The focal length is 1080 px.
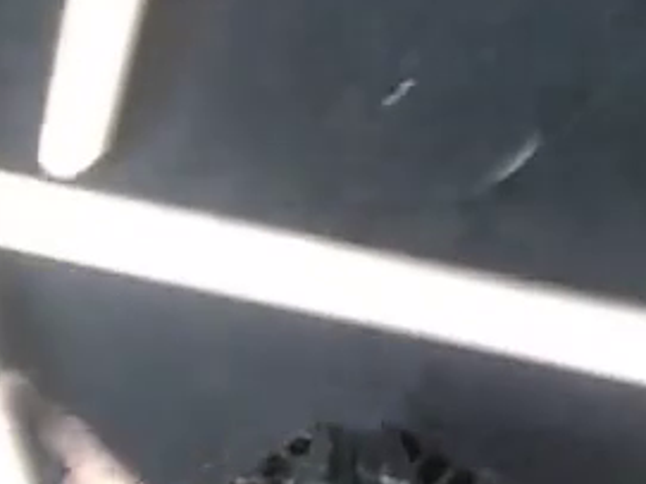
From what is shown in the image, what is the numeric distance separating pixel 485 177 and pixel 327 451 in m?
0.038

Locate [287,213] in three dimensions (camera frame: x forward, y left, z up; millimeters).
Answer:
(117, 4, 3)

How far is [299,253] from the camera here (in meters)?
0.119

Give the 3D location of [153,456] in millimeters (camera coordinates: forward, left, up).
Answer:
(144, 22, -28)

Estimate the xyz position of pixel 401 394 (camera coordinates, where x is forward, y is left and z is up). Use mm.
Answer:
(125, -9, -18)

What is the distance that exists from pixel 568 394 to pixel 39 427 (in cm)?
7.1

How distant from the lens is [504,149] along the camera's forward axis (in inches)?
4.14

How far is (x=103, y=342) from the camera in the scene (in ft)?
0.445

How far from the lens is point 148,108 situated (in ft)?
0.379

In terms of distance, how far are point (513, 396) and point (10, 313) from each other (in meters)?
0.063

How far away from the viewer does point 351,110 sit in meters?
0.108

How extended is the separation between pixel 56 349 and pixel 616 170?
0.074 metres

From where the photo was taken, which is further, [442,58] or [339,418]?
[339,418]

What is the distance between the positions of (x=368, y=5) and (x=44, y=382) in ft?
0.228

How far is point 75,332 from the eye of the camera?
0.136 m

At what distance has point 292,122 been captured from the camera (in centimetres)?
11.1

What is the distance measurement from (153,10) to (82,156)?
0.020m

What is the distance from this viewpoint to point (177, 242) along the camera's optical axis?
124 millimetres

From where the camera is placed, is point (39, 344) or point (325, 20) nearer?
point (325, 20)

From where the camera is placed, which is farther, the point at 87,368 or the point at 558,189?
the point at 87,368

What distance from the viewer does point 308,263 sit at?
12.0 cm
